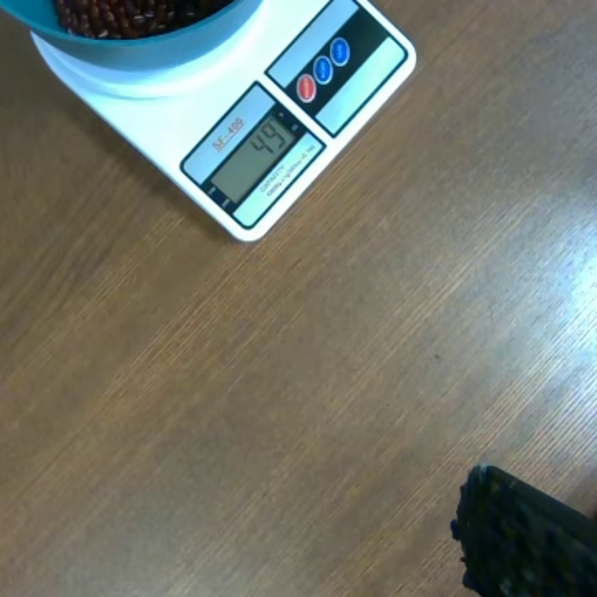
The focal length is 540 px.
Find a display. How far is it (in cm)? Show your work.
Pixel: (267, 143)
Edges: (223, 191), (284, 126)
Span in the image = √((284 − 223)² + (191 − 126)²) = 89 px
Actual span ≈ 5.2 cm
Distance = focal length × actual span / span in the image = 540 × 5.2 / 89 = 31.6 cm
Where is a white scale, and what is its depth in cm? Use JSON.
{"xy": [241, 118], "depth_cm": 30.9}
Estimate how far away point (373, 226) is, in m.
0.323
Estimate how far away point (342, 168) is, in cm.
32.5
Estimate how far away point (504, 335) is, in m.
0.316
